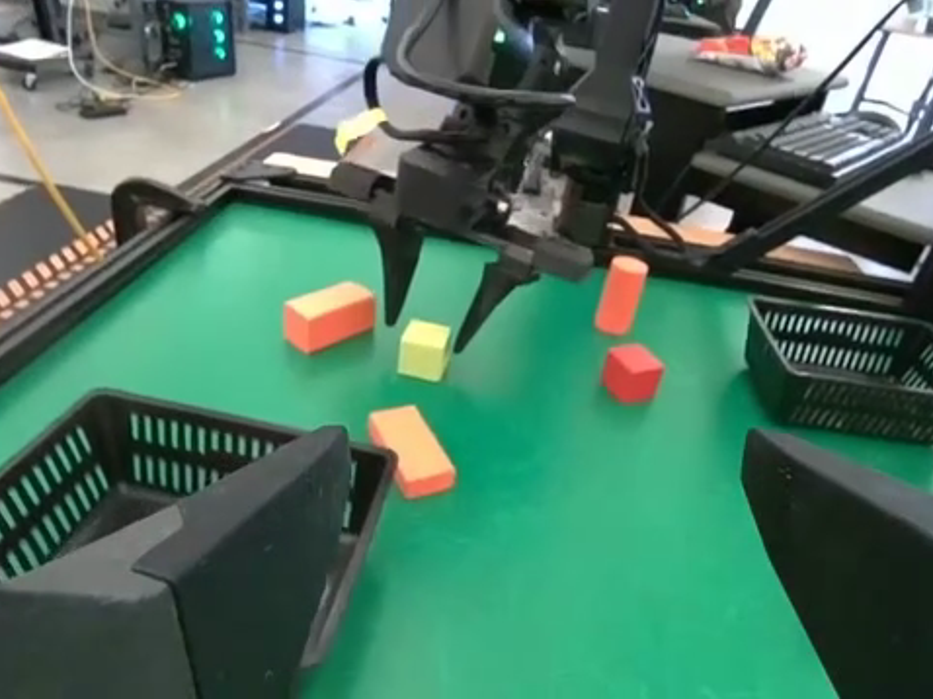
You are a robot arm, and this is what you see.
If the camera pans right, does the red block at column 631, row 366 leave the frame earlier or later than whatever is at the centre right now?
Options: earlier | later
later
If a cloth were dragged sideways across the view toward the right, which would be the final one it met, the yellow-green block at column 428, row 336 or the red block at column 631, row 366?
Options: the yellow-green block | the red block
the red block
